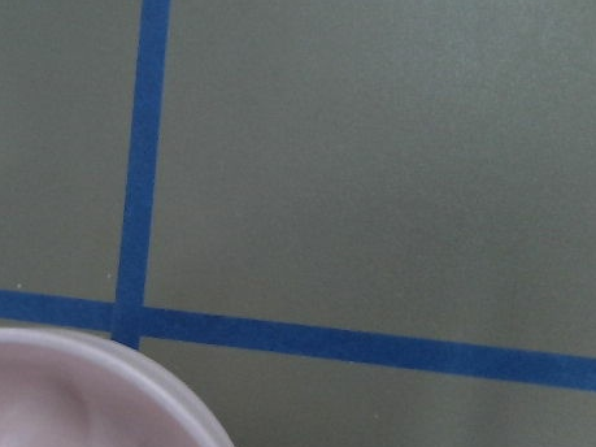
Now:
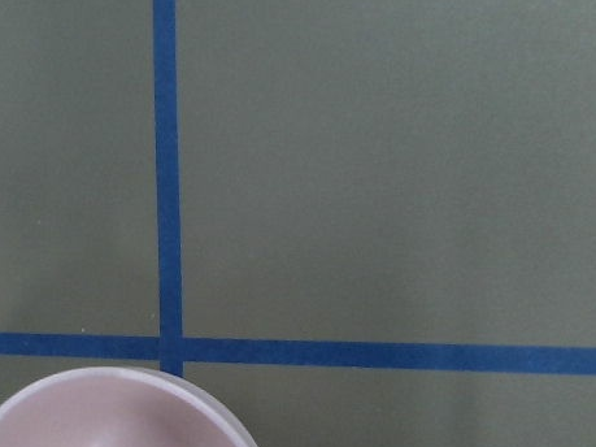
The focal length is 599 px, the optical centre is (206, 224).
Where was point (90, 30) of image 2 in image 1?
out of view
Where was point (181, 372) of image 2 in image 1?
[137, 347]
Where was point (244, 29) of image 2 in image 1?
out of view
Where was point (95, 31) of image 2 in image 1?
out of view
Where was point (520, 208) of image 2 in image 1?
out of view
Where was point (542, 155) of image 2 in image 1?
out of view
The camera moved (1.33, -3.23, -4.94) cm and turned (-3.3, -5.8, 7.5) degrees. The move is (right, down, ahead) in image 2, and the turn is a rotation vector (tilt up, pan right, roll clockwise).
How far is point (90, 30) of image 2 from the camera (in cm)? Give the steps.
In image 1: out of view, so can't triangulate
Estimated depth ≈ 27.8 cm
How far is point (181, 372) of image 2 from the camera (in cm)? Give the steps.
In image 1: (137, 347)
Lens distortion: small
With the camera's turn undone = (137, 347) rotated by (3.3, 5.8, -7.5) degrees = (212, 315)
Disparity in y = 315 − 372 = -57 px
Pixels from centre = 315 − 224 = 91 px
Depth = (focal length × move down − pixels from centre × move ahead) / disparity = (599 × (-3.23) − 91 × (-4.94)) / (-57) = (-1934.77 − (-449.54)) / (-57) = -1485.23 / (-57) = 26.1 cm
